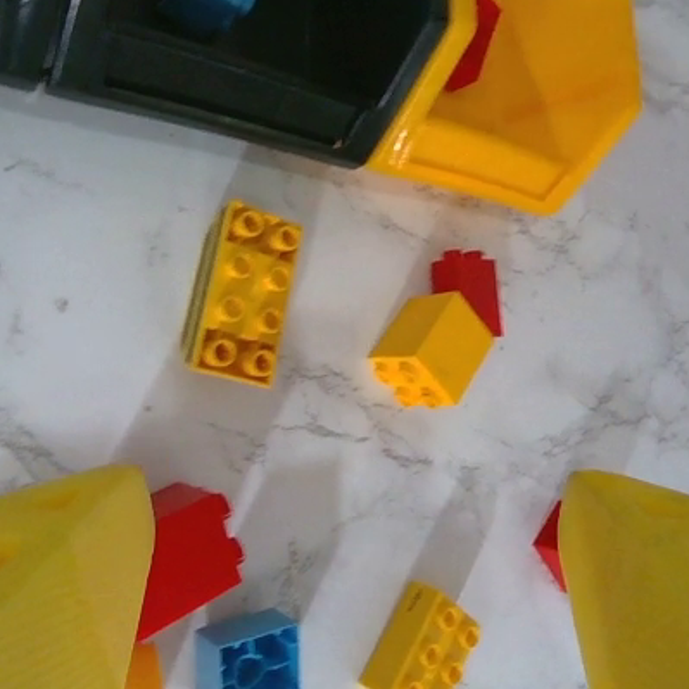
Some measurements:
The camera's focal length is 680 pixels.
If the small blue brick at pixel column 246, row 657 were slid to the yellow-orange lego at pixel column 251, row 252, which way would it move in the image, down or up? Up.
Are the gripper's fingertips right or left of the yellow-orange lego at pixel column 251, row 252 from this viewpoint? Right.
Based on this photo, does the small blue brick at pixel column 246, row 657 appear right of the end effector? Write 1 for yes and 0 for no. 0
